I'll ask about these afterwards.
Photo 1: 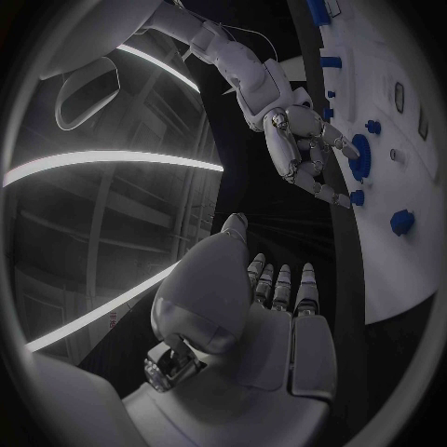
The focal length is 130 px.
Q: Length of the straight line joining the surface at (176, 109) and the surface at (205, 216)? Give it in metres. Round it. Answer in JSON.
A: {"value_m": 2.1}
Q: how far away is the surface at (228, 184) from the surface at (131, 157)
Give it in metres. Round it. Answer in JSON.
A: {"value_m": 1.2}
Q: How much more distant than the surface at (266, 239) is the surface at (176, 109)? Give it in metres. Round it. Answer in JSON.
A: {"value_m": 1.2}
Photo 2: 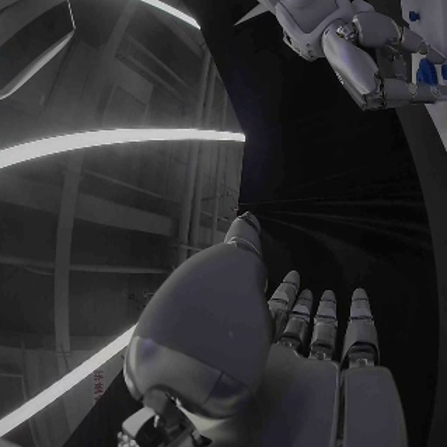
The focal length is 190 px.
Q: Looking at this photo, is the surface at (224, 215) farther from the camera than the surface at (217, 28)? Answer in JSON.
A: {"value": true}
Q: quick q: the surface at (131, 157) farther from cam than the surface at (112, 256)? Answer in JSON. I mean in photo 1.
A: {"value": false}
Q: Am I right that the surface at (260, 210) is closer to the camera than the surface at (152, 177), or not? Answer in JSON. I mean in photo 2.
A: {"value": true}
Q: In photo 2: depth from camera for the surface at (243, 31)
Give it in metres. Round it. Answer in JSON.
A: {"value_m": 1.1}
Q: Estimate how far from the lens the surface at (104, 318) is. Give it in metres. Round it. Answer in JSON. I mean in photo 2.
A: {"value_m": 1.9}
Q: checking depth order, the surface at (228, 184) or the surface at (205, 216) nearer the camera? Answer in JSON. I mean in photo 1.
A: {"value": "surface at (228, 184)"}
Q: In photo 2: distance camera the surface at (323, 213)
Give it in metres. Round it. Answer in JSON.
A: {"value_m": 1.0}
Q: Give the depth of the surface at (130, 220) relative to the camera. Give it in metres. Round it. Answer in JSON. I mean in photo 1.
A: {"value_m": 1.8}
